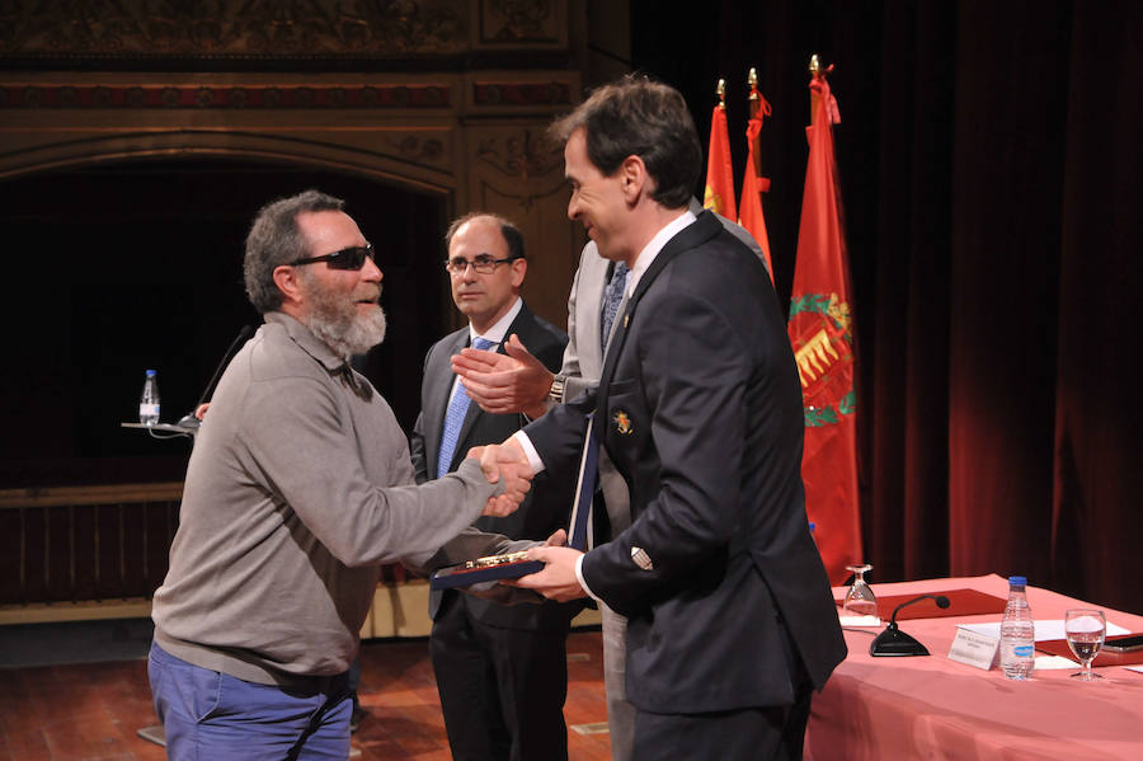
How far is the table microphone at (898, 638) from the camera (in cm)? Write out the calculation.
Opposite edges: (870, 655), (948, 599)
Real span parallel to the image plane ≈ 18.9 cm
Apparent span = sqrt((948 - 870)^2 + (655 - 599)^2) = 96 px
Focal length ≈ 1180 px
Distance = focal length * real span / apparent span = 1180 * 18.9 / 96 = 232.3 cm
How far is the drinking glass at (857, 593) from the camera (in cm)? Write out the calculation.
Opposite edges: (863, 564), (863, 616)
Real span parallel to the image plane ≈ 11.5 cm
Apparent span = 616 - 564 = 52 px
Distance = focal length * real span / apparent span = 1180 * 11.5 / 52 = 261.0 cm
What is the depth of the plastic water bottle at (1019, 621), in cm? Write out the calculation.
Opposite edges: (1017, 576), (1017, 680)
Real span parallel to the image plane ≈ 18.7 cm
Apparent span = 680 - 576 = 104 px
Distance = focal length * real span / apparent span = 1180 * 18.7 / 104 = 212.2 cm
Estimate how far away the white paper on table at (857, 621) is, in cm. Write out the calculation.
Opposite edges: (839, 622), (880, 620)
Real span parallel to the image plane ≈ 9.0 cm
Apparent span = sqrt((880 - 839)^2 + (622 - 620)^2) = 41 px
Distance = focal length * real span / apparent span = 1180 * 9.0 / 41 = 259.0 cm
